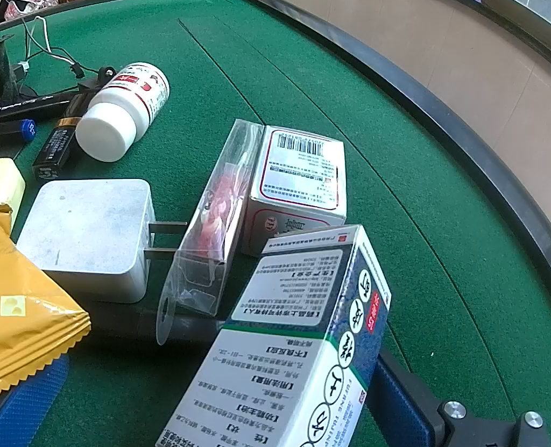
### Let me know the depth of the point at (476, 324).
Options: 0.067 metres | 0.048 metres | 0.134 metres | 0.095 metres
0.134 metres

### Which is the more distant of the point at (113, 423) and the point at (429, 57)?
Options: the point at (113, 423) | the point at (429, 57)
the point at (429, 57)

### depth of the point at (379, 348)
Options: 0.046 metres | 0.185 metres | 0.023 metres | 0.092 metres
0.092 metres

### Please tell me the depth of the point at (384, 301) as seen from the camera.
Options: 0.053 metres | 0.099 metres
0.099 metres

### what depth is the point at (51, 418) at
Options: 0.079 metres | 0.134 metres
0.079 metres

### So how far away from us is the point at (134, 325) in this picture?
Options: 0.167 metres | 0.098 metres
0.098 metres

